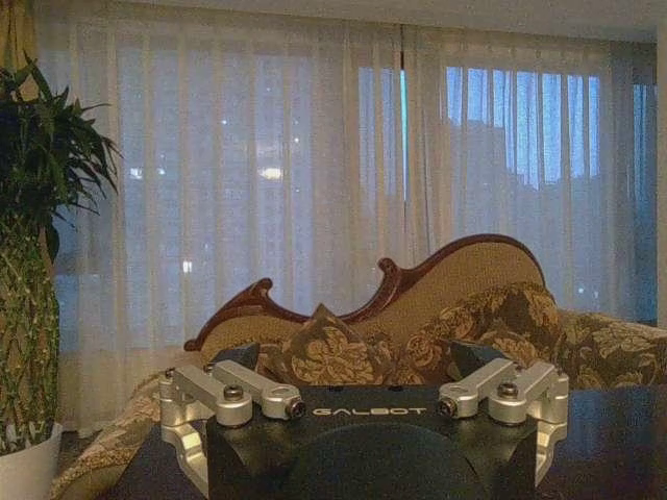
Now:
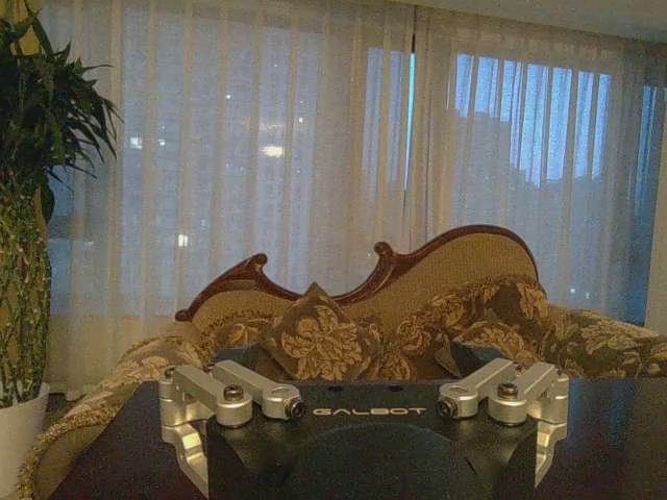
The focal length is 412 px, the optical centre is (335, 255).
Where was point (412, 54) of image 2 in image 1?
[402, 71]
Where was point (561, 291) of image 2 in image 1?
[569, 295]
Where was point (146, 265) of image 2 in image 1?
[152, 296]
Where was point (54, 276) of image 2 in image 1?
[62, 314]
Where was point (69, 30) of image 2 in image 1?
[66, 74]
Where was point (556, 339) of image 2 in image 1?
[568, 344]
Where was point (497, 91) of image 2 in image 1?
[488, 100]
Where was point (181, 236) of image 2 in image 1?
[186, 264]
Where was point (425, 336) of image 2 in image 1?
[436, 351]
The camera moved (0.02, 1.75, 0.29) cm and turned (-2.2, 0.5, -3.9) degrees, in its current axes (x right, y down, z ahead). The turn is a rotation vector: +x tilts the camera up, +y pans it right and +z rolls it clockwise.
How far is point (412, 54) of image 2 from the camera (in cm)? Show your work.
Same point in image 1: (402, 71)
Lens distortion: small
Without the rotation = (402, 71) rotated by (2.2, -0.5, 3.9) degrees = (413, 57)
Disparity in y = 57 - 54 = 3 px, too small to triangulate
Depth ≈ 250.8 cm
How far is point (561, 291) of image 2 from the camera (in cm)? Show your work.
Same point in image 1: (569, 295)
Lens distortion: small
Without the rotation = (569, 295) rotated by (2.2, -0.5, 3.9) degrees = (561, 294)
Disparity in y = 294 - 291 = 3 px, too small to triangulate
Depth ≈ 278.1 cm
